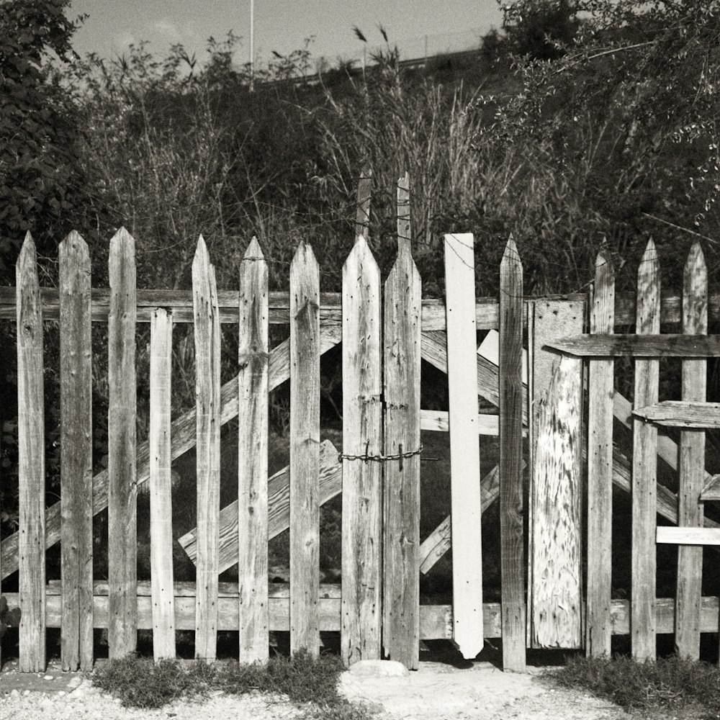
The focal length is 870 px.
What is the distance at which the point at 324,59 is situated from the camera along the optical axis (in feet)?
65.2

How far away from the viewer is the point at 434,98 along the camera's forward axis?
1102 cm

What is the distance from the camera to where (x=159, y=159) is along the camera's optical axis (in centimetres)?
1124

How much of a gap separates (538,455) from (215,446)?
1.37m

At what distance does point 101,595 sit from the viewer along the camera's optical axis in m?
3.79

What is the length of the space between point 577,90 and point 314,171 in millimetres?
6360

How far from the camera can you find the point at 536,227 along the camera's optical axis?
8945 millimetres

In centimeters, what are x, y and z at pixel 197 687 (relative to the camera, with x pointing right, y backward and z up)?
(-66, -358, -134)

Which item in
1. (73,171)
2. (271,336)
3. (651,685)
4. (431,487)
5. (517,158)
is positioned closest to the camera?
(651,685)

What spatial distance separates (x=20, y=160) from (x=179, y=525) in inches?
109

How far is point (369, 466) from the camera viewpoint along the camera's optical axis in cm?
373

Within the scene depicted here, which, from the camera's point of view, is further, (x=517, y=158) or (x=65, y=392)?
(x=517, y=158)

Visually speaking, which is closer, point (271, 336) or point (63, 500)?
point (63, 500)

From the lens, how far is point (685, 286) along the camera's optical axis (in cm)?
369

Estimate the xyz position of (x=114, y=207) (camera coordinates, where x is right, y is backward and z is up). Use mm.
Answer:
(-1477, -5266, 922)

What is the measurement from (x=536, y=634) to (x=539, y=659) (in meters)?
0.31

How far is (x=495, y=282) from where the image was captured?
8.41m

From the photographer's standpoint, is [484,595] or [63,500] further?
[484,595]

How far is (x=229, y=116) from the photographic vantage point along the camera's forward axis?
1544 centimetres

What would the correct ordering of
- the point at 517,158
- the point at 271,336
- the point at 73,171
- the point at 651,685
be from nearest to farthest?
the point at 651,685 → the point at 73,171 → the point at 271,336 → the point at 517,158

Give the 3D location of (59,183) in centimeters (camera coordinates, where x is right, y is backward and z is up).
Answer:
(-148, -432, 87)

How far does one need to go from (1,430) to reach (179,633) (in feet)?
4.52

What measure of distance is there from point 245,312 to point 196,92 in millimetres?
12899
